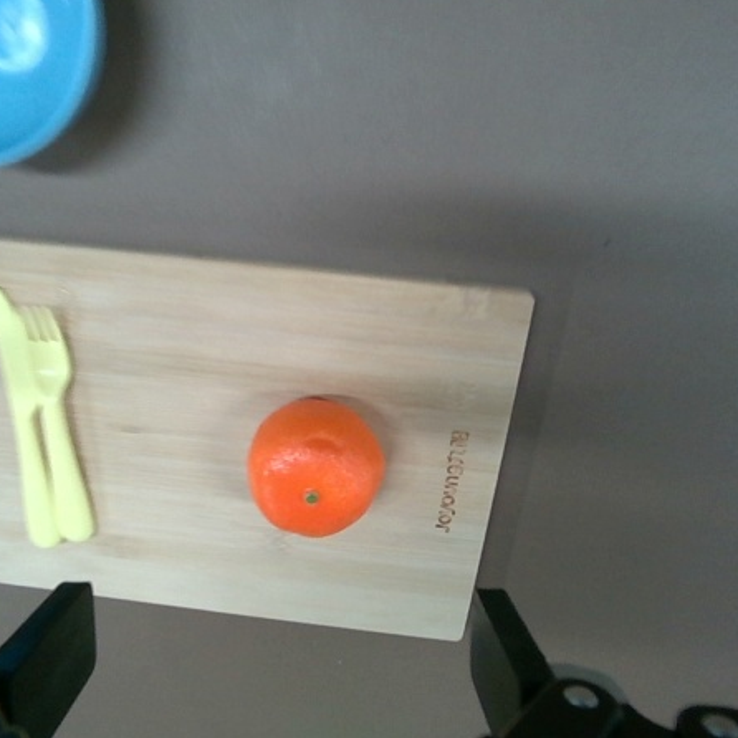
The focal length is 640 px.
Q1. move needed by the fingertips to reach the orange, gripper frame
A rough figure will do.
A1. Right 6 mm / up 7 mm / forward 164 mm.

